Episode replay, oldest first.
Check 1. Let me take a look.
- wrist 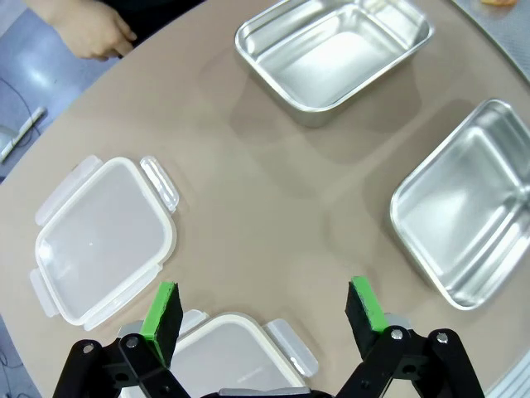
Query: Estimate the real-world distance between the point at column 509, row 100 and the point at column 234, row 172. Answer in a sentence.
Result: Measured in 3D, the distance from the point at column 509, row 100 to the point at column 234, row 172 is 349 mm.
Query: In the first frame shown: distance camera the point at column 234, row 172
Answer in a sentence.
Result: The camera is separated from the point at column 234, row 172 by 291 mm.
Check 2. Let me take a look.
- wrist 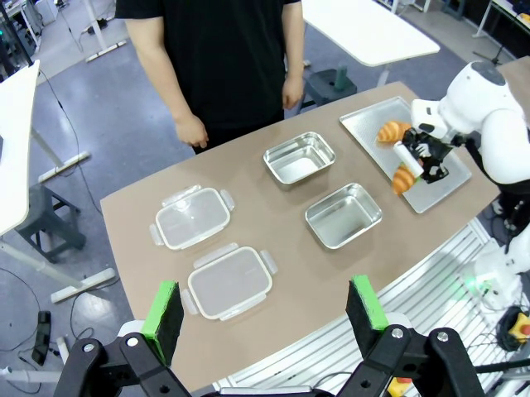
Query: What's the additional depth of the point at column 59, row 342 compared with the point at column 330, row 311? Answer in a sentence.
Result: Behind the point at column 330, row 311, at a greater camera distance, sits the point at column 59, row 342, by 710 mm.
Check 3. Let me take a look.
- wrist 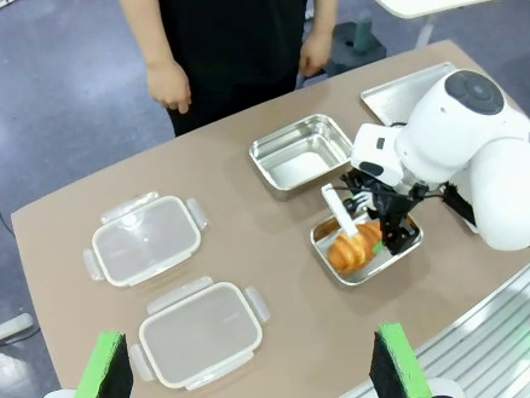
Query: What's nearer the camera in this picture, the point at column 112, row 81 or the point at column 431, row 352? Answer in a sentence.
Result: Comparing the point at column 112, row 81 and the point at column 431, row 352, the smaller distance from the camera belongs to the point at column 431, row 352.
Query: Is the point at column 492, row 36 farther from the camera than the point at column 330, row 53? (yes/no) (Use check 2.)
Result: Yes.
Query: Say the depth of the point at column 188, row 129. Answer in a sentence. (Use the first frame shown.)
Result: The range from the camera to the point at column 188, row 129 is 304 mm.
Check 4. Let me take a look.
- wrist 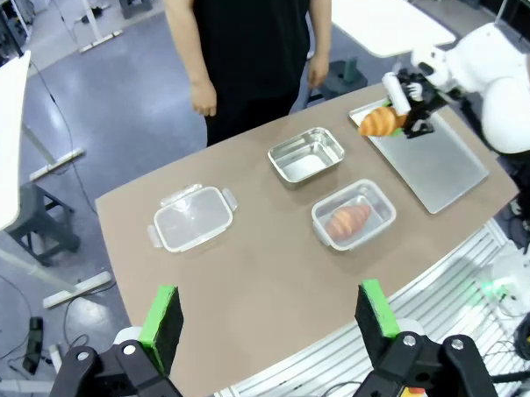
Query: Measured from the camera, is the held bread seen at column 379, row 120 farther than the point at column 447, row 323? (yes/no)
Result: No.
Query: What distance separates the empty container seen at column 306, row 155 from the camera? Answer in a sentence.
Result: The image puts the empty container seen at column 306, row 155 at a depth of 887 mm.
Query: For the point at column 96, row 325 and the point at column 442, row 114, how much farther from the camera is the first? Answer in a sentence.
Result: The distance from the camera to the point at column 96, row 325 exceeds that to the point at column 442, row 114 by 544 mm.
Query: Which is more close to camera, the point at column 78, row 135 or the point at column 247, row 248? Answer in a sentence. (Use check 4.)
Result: Of the point at column 78, row 135 and the point at column 247, row 248, the shallower in depth is the point at column 247, row 248.
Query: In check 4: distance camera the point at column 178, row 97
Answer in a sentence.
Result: The distance from the camera to the point at column 178, row 97 is 2276 mm.
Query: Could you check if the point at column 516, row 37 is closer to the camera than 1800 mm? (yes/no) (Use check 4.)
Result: No.
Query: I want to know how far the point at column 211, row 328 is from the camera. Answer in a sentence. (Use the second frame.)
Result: The camera sees the point at column 211, row 328 at a depth of 655 mm.
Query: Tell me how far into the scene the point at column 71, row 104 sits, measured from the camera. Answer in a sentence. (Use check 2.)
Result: The point at column 71, row 104 lies at roughly 2318 mm from the camera.
